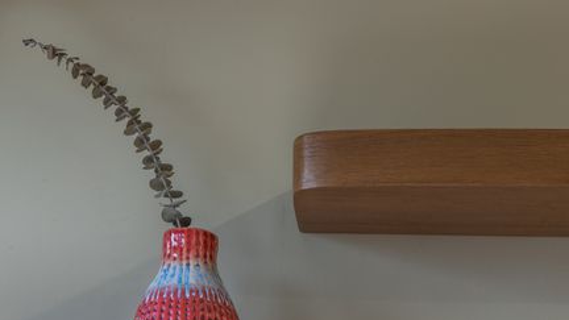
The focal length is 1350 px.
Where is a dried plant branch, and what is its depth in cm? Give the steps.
Pixel: (129, 128)
Endpoints: (32, 38), (191, 223)
Apparent size = √((191 − 32)² + (223 − 38)²) = 244 px
Real size ≈ 29.2 cm
Distance = focal length × real size ÷ apparent size = 1350 × 29.2 ÷ 244 = 161.6 cm
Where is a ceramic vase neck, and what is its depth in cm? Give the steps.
Pixel: (190, 245)
Endpoints: (163, 244), (217, 248)
Apparent size = √((217 − 163)² + (248 − 244)²) = 54 px
Real size ≈ 6.2 cm
Distance = focal length × real size ÷ apparent size = 1350 × 6.2 ÷ 54 = 155.0 cm
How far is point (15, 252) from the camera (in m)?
1.72
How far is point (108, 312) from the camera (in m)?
1.69
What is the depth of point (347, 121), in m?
1.76
